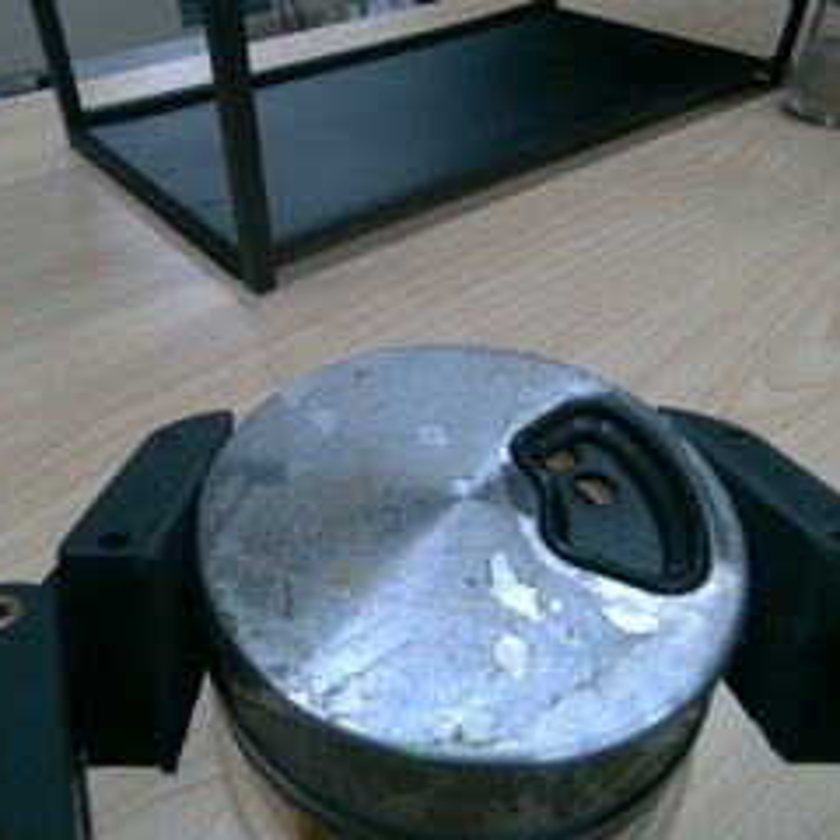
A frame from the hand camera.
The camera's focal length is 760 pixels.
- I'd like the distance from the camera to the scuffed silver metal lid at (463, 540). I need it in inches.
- Its depth is about 3.0 in.
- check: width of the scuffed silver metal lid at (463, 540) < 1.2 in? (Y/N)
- N
